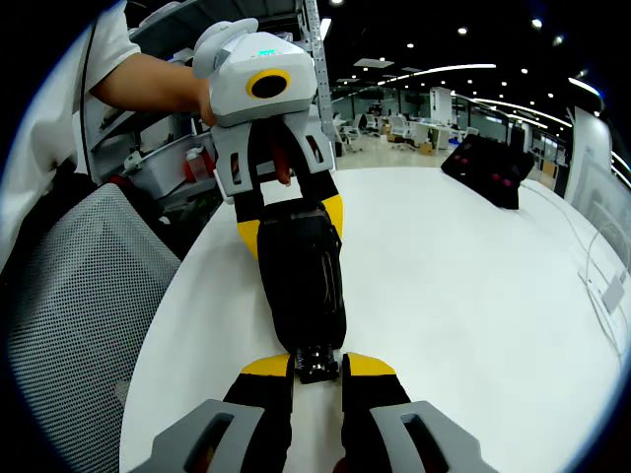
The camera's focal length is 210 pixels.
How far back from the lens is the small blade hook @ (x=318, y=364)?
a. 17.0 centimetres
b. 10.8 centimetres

b

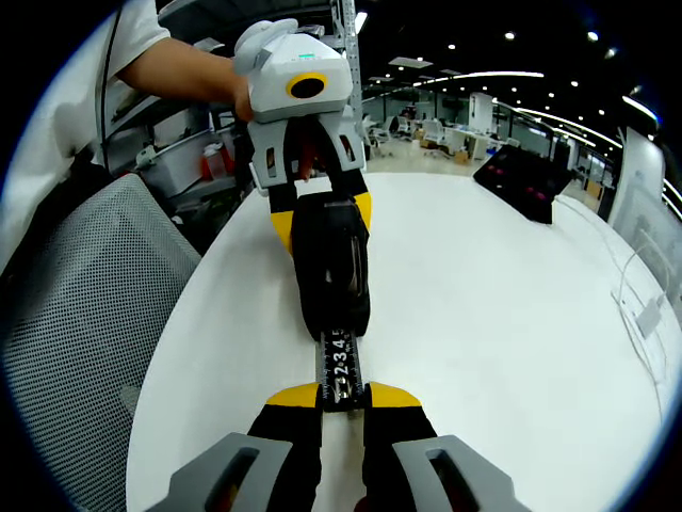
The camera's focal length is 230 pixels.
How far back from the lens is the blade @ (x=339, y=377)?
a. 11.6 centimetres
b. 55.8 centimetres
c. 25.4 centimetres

a

